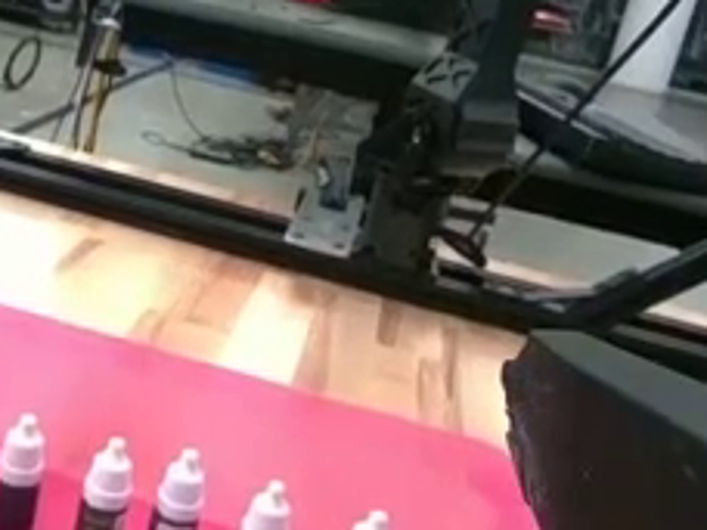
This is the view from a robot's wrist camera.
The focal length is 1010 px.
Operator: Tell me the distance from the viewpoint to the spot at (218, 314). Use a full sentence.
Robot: Measured from the camera, the spot at (218, 314) is 76.6 cm away.
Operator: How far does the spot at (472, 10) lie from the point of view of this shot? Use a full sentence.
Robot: The scene depth at the spot at (472, 10) is 74.2 cm.
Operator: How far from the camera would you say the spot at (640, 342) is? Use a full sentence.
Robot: The estimated depth of the spot at (640, 342) from the camera is 93.2 cm.
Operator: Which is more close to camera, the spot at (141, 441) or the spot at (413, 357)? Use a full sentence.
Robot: In the depth comparison of the spot at (141, 441) and the spot at (413, 357), the closer one is the spot at (141, 441).
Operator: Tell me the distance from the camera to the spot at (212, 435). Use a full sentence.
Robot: The spot at (212, 435) sits 45.8 cm from the camera.
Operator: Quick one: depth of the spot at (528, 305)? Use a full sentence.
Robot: The range from the camera to the spot at (528, 305) is 91.5 cm.
